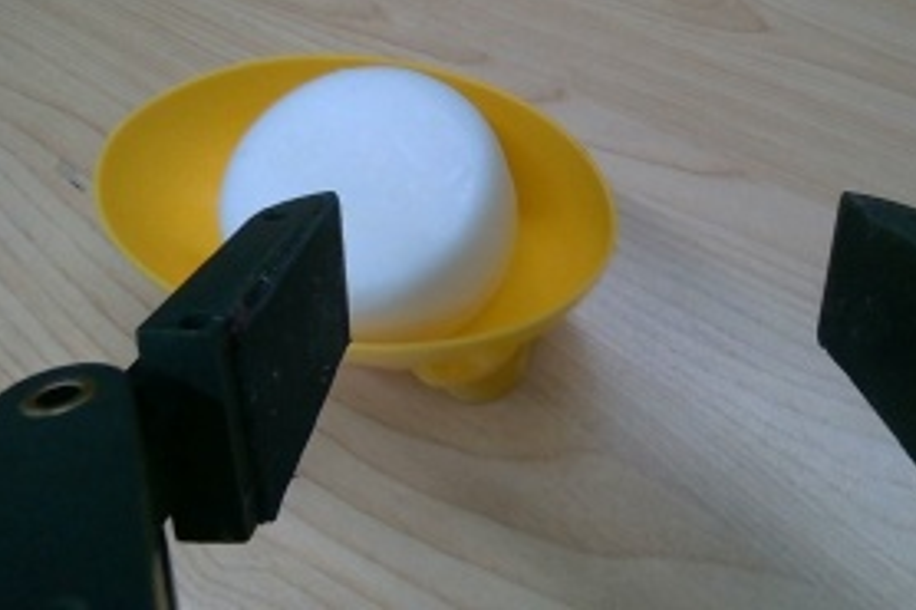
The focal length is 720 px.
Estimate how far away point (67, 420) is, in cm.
6.1
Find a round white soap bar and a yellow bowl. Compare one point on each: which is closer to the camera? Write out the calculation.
Round white soap bar: pixel (373, 133), depth ~ 15.8 cm
Yellow bowl: pixel (169, 146), depth ~ 18.4 cm
Compare the depths: 15.8 < 18.4
Closer: round white soap bar
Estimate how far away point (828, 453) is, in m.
0.18
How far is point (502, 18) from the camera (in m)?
0.27
